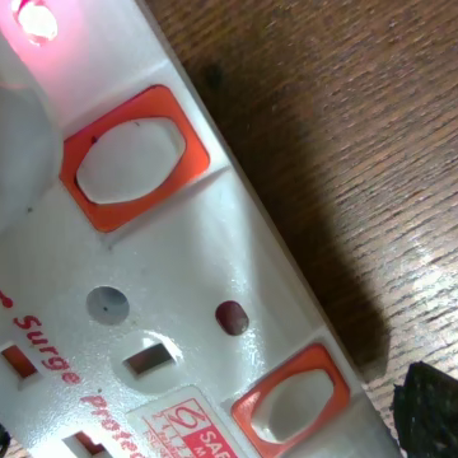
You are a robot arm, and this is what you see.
(1) My fingers vs the red lamp at column 33, row 19: how far apart, left to right, in centimetres? Use a full sentence.
Solution: Centering the tool tip on the red lamp at column 33, row 19 calls for a sideways translation of 2.4 cm left.
(2) Checking: how far is the red lamp at column 33, row 19 from my camera right now, in centimetres? Use a full sentence.
Solution: The z-distance from the camera to the red lamp at column 33, row 19 is 5.7 cm.
